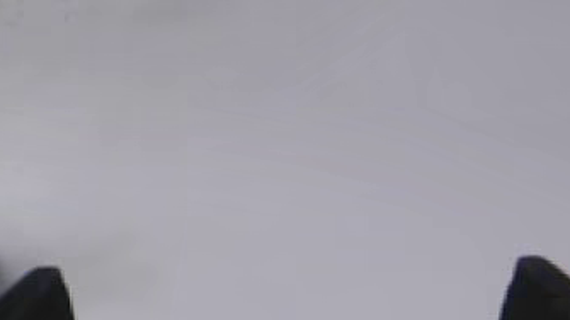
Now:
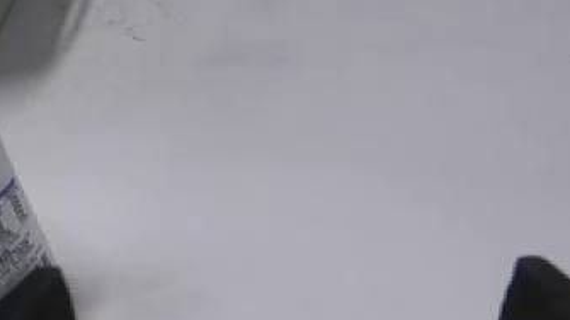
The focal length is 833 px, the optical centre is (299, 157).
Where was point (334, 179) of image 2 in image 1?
[276, 137]
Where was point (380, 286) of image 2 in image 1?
[328, 246]
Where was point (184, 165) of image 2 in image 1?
[118, 132]
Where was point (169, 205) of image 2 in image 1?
[104, 174]
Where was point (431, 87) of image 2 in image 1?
[372, 35]
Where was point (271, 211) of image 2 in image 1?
[212, 175]
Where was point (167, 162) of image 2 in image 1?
[100, 129]
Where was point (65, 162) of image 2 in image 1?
out of view
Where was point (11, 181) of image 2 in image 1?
out of view
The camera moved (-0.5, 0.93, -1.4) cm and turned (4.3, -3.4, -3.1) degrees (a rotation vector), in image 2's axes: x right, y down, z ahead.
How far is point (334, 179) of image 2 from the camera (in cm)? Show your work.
Match in image 1: (276, 137)
Lens distortion: small
Corrected for the turn = (276, 137) rotated by (-4.3, 3.4, 3.1) degrees = (325, 200)
Disparity in y = 200 − 179 = 21 px
Pixels from centre = 200 − 157 = 43 px
Depth = (focal length × move down − pixels from centre × move ahead) ÷ disparity = (833 × 0.93 − 43 × (-1.4)) ÷ 21 = (774.69 − (-60.2)) ÷ 21 = 834.89 ÷ 21 = 39.8 cm
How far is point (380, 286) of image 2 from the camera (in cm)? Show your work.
Match in image 1: (328, 246)
Lens distortion: small
Corrected for the turn = (328, 246) rotated by (-4.3, 3.4, 3.1) degrees = (372, 313)
Disparity in y = 313 − 286 = 27 px
Pixels from centre = 313 − 157 = 156 px
Depth = (focal length × move down − pixels from centre × move ahead) ÷ disparity = (833 × 0.93 − 156 × (-1.4)) ÷ 27 = (774.69 − (-218.4)) ÷ 27 = 993.09 ÷ 27 = 36.8 cm
